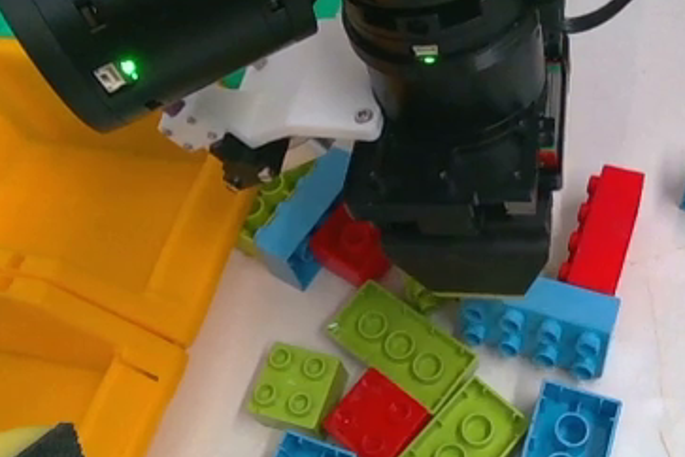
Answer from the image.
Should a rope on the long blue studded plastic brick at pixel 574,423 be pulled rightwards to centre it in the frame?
no
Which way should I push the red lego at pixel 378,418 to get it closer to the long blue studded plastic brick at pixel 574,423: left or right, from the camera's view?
right
